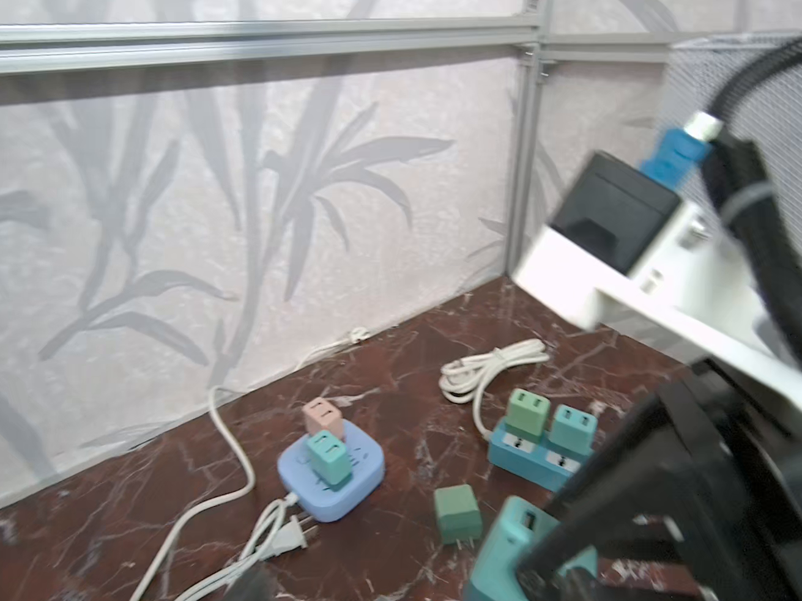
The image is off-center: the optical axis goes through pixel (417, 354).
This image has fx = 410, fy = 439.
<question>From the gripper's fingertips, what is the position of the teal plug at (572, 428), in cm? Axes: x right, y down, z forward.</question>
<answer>(16.1, 1.9, 33.3)</answer>
